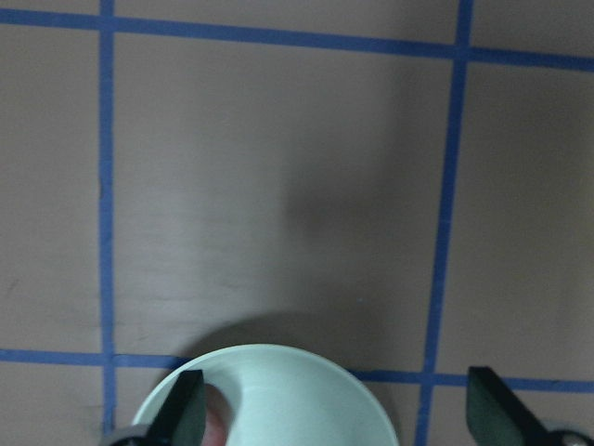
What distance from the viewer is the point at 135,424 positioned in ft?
1.02

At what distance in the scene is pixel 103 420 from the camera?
32.7cm

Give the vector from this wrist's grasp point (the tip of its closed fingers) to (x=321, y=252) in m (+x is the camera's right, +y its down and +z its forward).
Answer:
(0.003, -0.037, 0.150)

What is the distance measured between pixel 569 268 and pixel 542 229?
3.6 centimetres

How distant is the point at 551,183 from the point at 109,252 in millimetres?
321

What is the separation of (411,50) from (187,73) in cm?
15.4

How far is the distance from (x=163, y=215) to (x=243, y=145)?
7.6 centimetres

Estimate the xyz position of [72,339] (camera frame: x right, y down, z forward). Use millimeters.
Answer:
(-169, 87, 318)

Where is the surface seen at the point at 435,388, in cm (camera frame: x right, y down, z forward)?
(10.2, 12.6, 32.4)

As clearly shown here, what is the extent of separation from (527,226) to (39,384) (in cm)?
38.0

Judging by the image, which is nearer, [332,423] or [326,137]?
[326,137]

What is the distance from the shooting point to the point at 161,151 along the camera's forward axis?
30.0 cm

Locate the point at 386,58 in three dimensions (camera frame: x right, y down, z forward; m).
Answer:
(0.058, -0.112, 0.293)

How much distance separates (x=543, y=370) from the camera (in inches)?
12.74

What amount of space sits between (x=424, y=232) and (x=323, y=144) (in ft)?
0.32

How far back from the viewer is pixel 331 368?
0.995ft

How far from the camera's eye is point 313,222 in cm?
30.7

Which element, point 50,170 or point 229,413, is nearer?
point 50,170

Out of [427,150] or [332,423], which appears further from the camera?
[332,423]

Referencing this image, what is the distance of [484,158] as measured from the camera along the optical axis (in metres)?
0.30

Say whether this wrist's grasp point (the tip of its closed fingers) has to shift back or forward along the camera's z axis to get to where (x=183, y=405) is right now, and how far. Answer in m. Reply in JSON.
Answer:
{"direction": "back", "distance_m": 0.039}

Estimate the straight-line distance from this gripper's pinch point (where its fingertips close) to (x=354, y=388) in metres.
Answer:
0.16

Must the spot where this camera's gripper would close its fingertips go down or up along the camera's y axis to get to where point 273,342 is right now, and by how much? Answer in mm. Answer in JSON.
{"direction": "down", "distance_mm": 31}

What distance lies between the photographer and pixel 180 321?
0.32 m

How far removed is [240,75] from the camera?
29.3 centimetres
